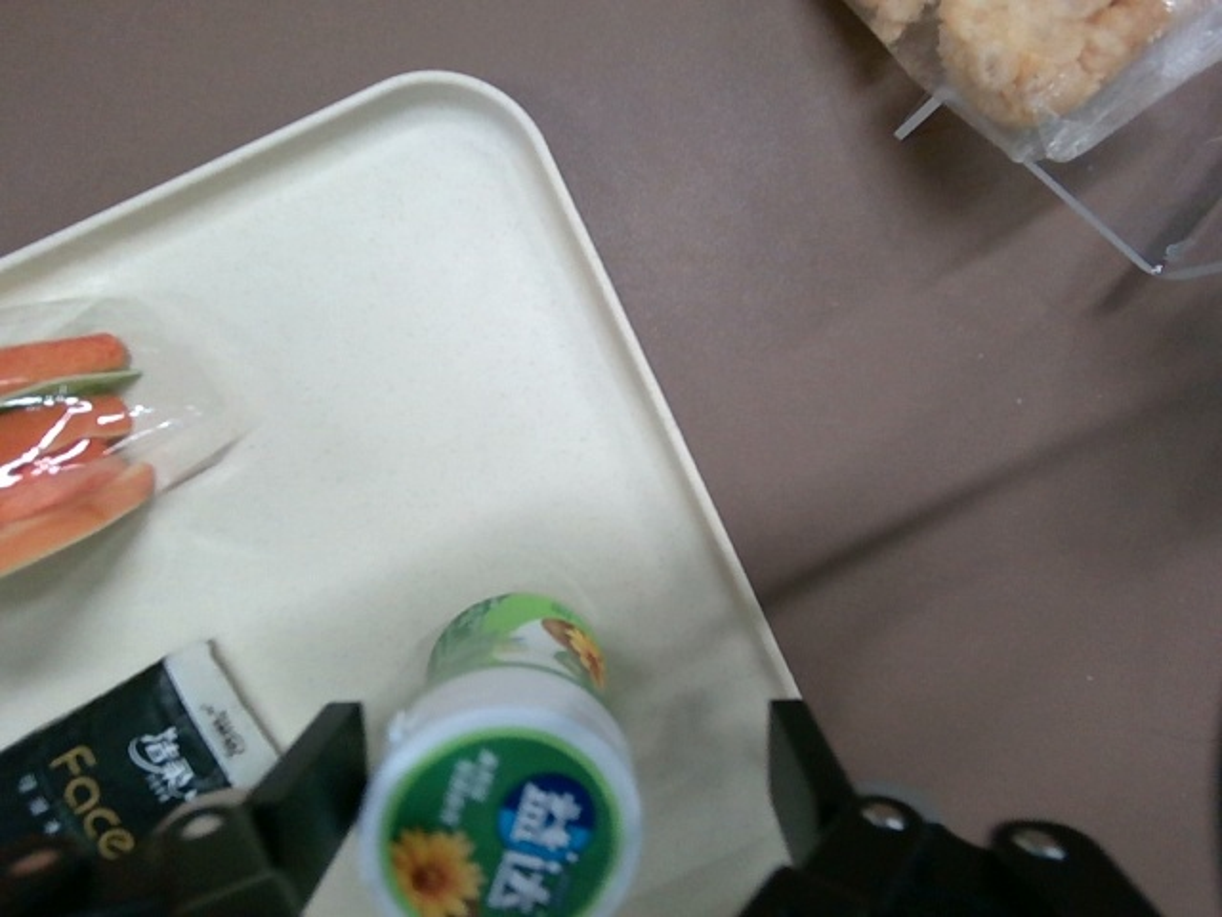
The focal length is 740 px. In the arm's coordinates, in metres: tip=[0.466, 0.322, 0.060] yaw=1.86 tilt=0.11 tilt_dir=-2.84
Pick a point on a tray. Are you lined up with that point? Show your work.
Tray: at (384, 272)
Spot straight below the gripper: (573, 712)
Error right in the image ≈ -0.059 m
Error up in the image ≈ 0.108 m
Image right, in the arm's axes = (cos(yaw), sin(yaw)) = (cos(1.86), sin(1.86)) = (-0.285, 0.958)
Image up, in the arm's axes = (-sin(yaw), cos(yaw)) = (-0.958, -0.285)
Move = error right × image right + error up × image up = -0.059 × (-0.285, 0.958) + 0.108 × (-0.958, -0.285) = (-0.087, -0.087) m
New position = tip + move = (0.466, 0.322) + (-0.087, -0.087) = (0.379, 0.235) m
Length of the move = √((-0.087)² + (-0.087)²) = 0.123 m
Lined up (within 0.02 m)? 0.123 ≥ 0.02, so no
